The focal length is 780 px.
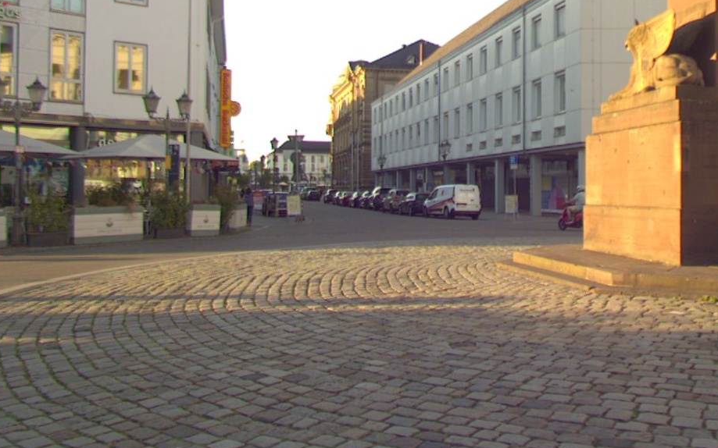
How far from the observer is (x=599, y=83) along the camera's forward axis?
3569cm

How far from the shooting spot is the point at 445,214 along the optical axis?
40874mm

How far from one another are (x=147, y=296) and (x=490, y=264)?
5389 mm

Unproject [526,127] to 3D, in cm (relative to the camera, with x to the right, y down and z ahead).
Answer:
(950, -528, 4297)

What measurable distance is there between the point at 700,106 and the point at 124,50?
2655 cm

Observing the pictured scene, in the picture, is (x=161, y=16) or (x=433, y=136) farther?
(x=433, y=136)

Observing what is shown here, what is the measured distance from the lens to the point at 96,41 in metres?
31.2

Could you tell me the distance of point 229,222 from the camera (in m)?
26.9

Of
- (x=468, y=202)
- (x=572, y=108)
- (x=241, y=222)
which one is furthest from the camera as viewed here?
(x=468, y=202)

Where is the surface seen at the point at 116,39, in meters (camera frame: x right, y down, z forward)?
(-9.41, -7.12, 31.59)

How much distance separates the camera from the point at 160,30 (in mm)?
32478

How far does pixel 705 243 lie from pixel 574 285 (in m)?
1.80

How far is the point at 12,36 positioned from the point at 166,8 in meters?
5.84

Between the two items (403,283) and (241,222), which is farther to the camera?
(241,222)

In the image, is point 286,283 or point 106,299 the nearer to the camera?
point 106,299

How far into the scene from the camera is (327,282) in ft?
39.1

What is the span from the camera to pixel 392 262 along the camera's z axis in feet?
48.9

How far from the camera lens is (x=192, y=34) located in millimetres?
33106

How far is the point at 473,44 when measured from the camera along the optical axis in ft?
173

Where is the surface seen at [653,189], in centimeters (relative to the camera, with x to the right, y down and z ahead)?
(405, -45, 1030)

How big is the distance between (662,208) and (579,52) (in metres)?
27.6

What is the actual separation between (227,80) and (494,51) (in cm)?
2123

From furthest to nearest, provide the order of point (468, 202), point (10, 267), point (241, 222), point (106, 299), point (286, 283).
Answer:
point (468, 202) > point (241, 222) > point (10, 267) > point (286, 283) > point (106, 299)
